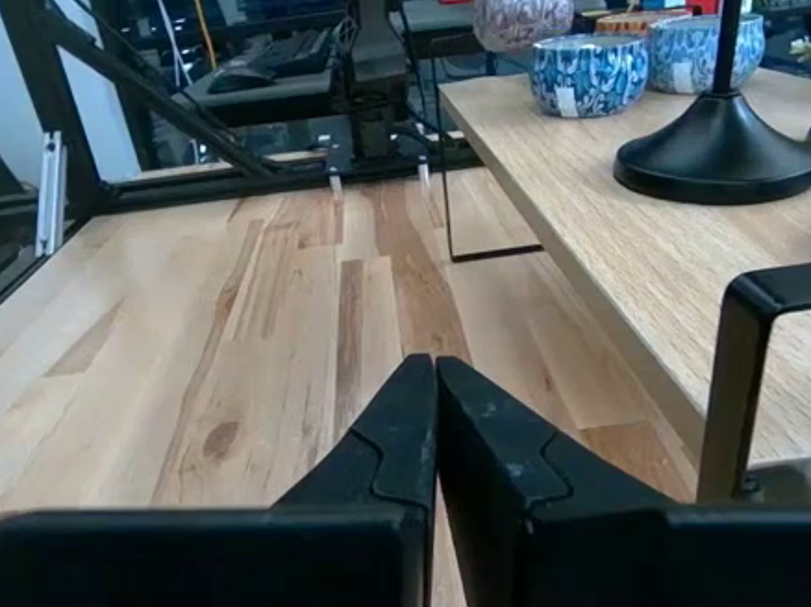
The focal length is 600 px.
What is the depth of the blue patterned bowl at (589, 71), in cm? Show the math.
Real size ≈ 6.3 cm
Edge pixels: (532, 75), (647, 75)
Size in the image = 647 - 532 = 115 px
Depth = focal length × real size / size in the image = 600 × 6.3 / 115 = 32.9 cm
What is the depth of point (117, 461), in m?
0.34
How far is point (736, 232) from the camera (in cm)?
18.0
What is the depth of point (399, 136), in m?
0.77
